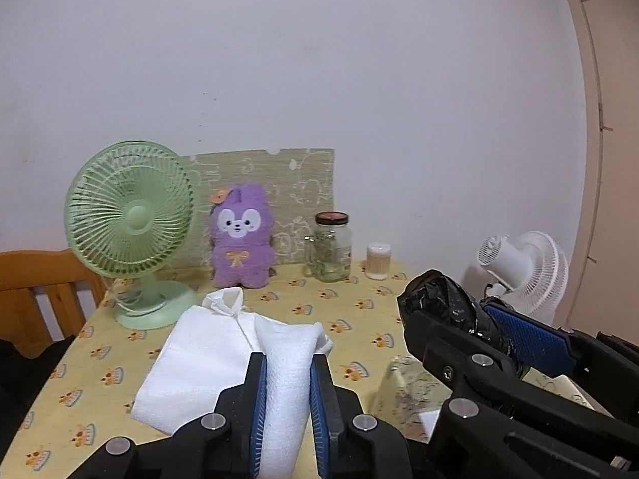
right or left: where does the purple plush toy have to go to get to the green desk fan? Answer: left
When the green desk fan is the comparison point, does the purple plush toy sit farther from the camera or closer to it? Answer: farther
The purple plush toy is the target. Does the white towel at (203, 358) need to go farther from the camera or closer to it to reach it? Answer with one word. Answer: farther
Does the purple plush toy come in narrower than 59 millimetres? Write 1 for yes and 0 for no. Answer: 0
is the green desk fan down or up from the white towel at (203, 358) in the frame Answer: up
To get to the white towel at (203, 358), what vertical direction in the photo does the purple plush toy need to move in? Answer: down
